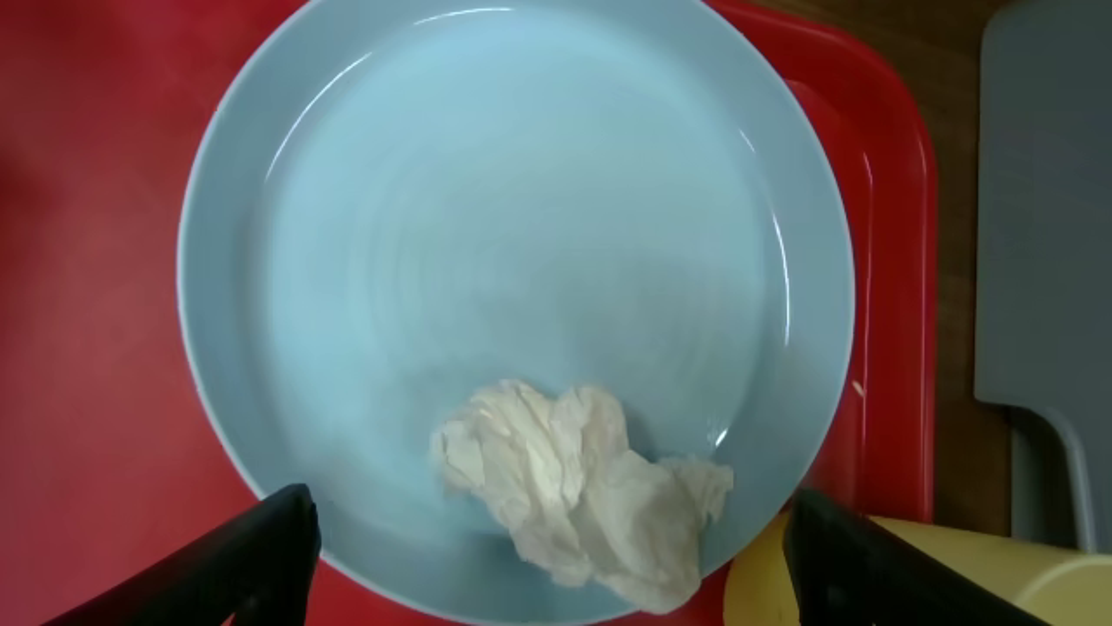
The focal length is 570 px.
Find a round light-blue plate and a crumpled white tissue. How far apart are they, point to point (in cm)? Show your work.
Round light-blue plate: at (435, 226), depth ≈ 16.3 cm
Crumpled white tissue: at (582, 496), depth ≈ 13.1 cm
Offset across the image ≈ 7.9 cm
Depth offset = 16.3 - 13.1 = 3.2 cm
Straight-line distance = √(offset across the image² + depth offset²) = √(7.9² + 3.2²) = 8.5 cm
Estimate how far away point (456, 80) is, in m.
0.165
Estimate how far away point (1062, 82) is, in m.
0.198
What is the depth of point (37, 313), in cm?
13.9
